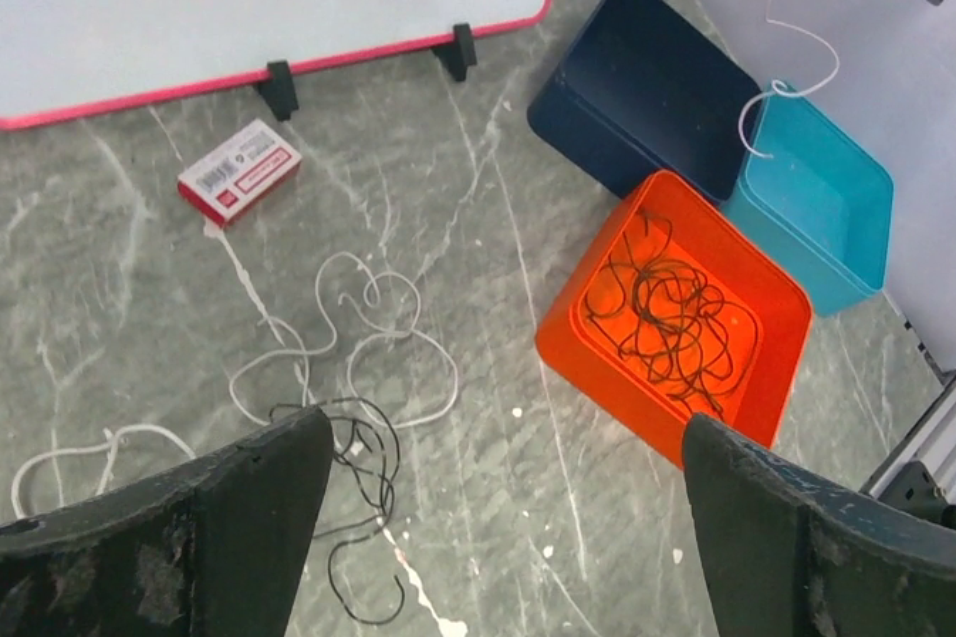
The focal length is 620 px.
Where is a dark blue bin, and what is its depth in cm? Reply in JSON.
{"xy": [642, 98], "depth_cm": 60.2}
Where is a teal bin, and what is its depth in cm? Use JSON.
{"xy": [808, 205], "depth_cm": 66.9}
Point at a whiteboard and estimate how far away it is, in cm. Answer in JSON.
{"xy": [40, 63], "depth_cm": 33.0}
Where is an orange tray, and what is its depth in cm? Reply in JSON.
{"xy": [675, 326], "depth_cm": 50.7}
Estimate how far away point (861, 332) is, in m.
0.640
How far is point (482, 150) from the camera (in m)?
0.493
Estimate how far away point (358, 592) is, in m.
0.346
